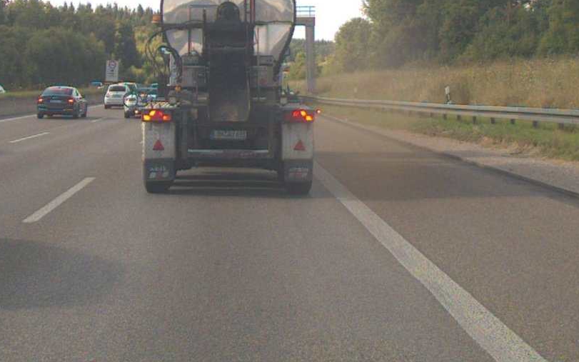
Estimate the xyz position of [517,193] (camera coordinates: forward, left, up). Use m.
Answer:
(16.98, -3.32, -0.16)

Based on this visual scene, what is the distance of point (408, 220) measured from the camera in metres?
13.3

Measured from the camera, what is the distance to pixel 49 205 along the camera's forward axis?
1456 cm

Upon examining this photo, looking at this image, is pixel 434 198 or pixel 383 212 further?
pixel 434 198

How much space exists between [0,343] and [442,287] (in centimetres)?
358

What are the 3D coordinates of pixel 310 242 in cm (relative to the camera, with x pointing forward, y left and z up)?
(1155, -21, -58)

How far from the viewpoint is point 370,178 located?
63.0 feet

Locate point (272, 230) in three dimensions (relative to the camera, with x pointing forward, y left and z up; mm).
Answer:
(12547, 185, -503)

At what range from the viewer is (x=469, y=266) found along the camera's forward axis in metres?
10.0

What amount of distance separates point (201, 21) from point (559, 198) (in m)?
5.65

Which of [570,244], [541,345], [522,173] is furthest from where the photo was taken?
[522,173]

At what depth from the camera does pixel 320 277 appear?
30.9 feet

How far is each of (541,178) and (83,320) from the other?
42.3 feet

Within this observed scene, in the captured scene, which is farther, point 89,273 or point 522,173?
point 522,173

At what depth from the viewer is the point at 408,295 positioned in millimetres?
8729

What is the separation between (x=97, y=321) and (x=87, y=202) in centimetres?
764

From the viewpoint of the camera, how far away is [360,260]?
10.4 metres

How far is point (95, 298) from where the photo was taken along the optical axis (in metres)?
8.38

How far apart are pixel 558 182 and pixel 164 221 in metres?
7.88

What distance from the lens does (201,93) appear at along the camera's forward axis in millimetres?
16238

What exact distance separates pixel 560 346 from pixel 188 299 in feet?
8.79

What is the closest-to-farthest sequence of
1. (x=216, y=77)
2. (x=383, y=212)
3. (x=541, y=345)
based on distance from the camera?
1. (x=541, y=345)
2. (x=383, y=212)
3. (x=216, y=77)

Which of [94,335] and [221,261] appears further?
[221,261]
